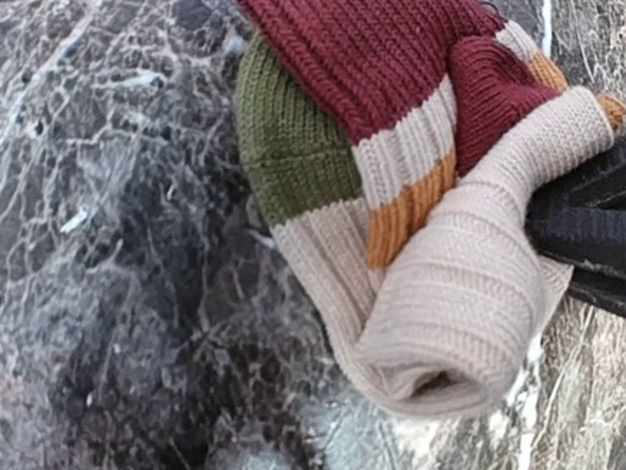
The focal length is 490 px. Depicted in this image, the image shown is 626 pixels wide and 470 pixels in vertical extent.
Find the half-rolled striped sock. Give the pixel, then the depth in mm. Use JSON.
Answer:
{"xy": [408, 175], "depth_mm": 91}

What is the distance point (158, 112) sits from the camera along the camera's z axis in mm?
93

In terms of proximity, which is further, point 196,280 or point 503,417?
point 503,417

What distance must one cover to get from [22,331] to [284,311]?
0.053 m

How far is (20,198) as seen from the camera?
0.267 ft

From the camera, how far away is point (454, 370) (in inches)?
3.06

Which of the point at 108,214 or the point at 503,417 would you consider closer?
the point at 108,214

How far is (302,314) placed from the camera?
103 millimetres

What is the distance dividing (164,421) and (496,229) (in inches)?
2.91

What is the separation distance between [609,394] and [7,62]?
7.96 inches

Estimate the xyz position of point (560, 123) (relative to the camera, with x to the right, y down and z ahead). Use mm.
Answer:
(55, -25, 99)

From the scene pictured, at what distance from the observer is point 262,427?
98mm

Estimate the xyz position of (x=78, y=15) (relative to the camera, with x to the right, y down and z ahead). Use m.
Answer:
(-0.047, -0.047, 0.087)

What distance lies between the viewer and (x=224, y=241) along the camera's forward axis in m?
0.097

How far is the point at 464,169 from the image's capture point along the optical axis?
0.100 metres

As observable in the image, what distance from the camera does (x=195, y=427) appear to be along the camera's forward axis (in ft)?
0.303

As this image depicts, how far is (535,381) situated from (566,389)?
0.017 meters
